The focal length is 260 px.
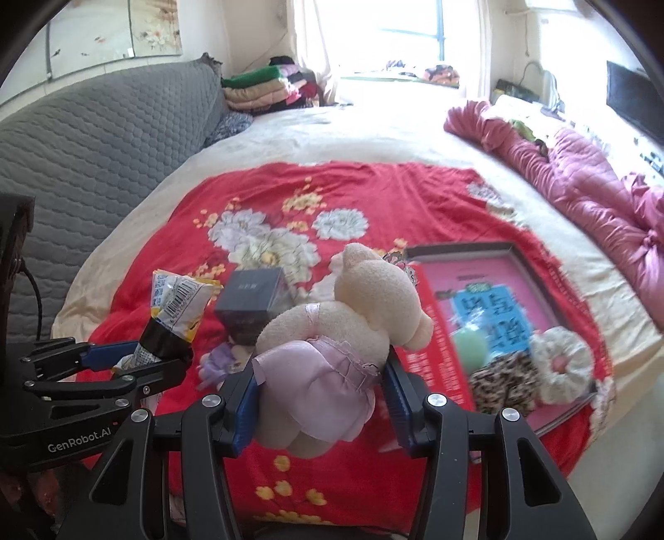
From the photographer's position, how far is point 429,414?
7.1 cm

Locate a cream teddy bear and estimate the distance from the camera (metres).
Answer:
[353,316], 0.106 metres

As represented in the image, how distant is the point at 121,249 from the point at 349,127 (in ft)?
3.428

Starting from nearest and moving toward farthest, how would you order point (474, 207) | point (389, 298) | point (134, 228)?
1. point (389, 298)
2. point (474, 207)
3. point (134, 228)

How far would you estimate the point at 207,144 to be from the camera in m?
1.122

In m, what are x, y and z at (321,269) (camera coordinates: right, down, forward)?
(-0.009, -0.023, 0.393)

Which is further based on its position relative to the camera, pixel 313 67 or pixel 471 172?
pixel 313 67

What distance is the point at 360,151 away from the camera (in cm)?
76.8

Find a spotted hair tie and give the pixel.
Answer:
(498,386)

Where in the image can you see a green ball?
[469,347]

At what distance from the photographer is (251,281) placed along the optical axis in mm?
312

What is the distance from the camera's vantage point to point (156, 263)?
1.419ft

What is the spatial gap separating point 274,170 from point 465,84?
9.551ft

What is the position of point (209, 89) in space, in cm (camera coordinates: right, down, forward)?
(-74.9, -124.1, 115.1)

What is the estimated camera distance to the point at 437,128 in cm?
102.5

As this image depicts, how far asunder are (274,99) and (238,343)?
182.7cm

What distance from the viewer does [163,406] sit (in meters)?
0.246

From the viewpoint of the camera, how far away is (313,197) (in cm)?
55.7

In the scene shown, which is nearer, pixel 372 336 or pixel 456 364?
pixel 372 336

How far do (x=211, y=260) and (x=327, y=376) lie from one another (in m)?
0.415
